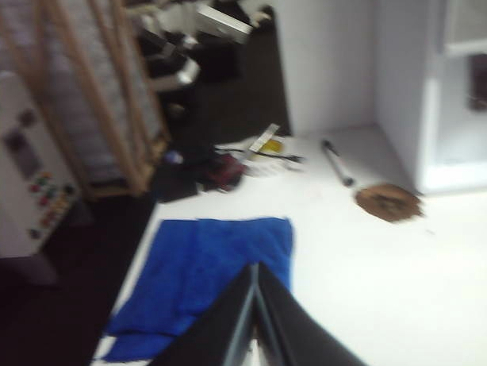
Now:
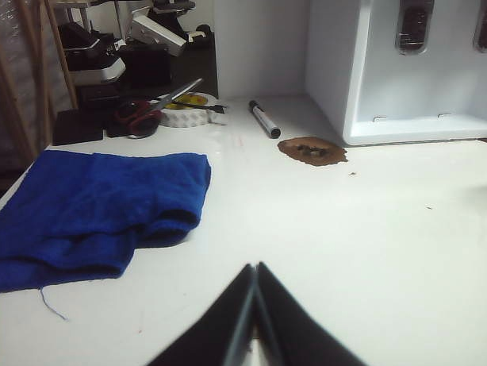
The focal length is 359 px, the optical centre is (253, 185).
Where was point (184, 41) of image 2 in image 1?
[248, 27]
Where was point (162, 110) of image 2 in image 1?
[245, 163]
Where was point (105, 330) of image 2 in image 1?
out of view
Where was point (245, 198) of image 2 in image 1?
[327, 262]
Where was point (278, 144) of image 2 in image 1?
[354, 194]
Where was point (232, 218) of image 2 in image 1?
[317, 287]
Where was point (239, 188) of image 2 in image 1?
[321, 251]
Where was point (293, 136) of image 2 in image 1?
[368, 182]
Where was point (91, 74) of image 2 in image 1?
[169, 80]
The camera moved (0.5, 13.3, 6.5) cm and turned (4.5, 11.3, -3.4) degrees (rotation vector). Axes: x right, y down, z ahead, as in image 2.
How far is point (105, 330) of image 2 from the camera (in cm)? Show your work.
Same point in image 1: out of view, so can't triangulate
Estimated depth ≈ 28.4 cm
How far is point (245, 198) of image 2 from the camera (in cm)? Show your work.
Same point in image 1: (327, 262)
Lens distortion: small
With the camera's turn undone = (327, 262) rotated by (-4.5, -11.3, 3.4) degrees = (250, 292)
Parallax in y = 292 - 198 = 94 px
Pixels from centre = 292 - 185 = 107 px
Depth = (focal length × move down - pixels from centre × move ahead) / parallax = (359 × 13.3 - 107 × 6.5) / 94 = (4774.7 - 695.5) / 94 = 4079.2 / 94 = 43.4 cm
